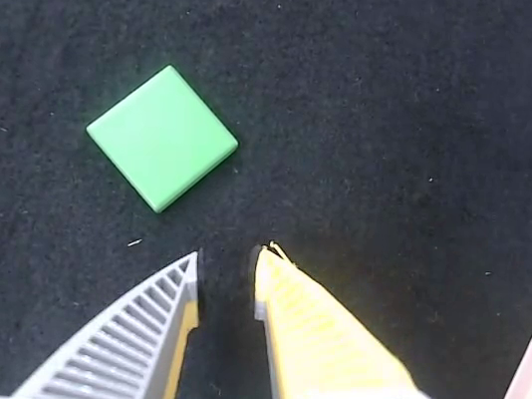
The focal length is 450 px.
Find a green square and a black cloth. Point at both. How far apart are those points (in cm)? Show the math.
Green square: at (162, 137), depth ≈ 14.0 cm
Black cloth: at (418, 83), depth ≈ 15.9 cm
Difference in the image plane ≈ 8.9 cm
Depth difference = 15.9 - 14.0 = 1.9 cm
Total distance = sqrt(difference in the image plane^2 + depth difference^2) = sqrt(8.9^2 + 1.9^2) = 9.1 cm
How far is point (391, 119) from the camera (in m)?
0.156
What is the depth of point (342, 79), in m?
0.156
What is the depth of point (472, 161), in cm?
15.7
